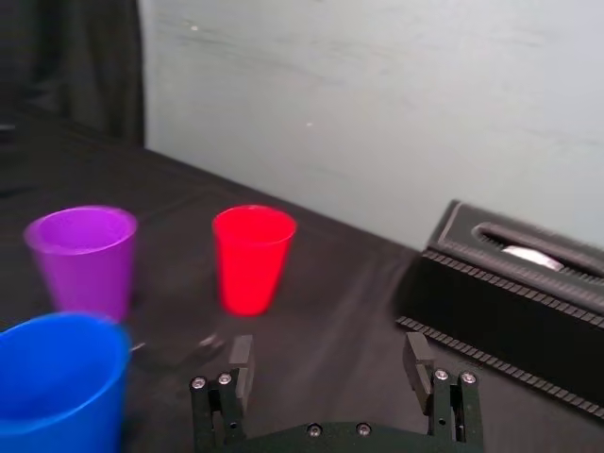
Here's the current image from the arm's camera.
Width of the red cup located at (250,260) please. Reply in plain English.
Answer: The physical width of the red cup located at (250,260) comes out to 2.2 inches.
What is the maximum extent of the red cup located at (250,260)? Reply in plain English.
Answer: Judging from the image, the red cup located at (250,260) is about 3.7 inches long.
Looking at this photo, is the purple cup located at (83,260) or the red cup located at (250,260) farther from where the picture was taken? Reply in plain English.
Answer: From the camera's viewpoint, the farther of the purple cup located at (83,260) and the red cup located at (250,260) is the red cup.
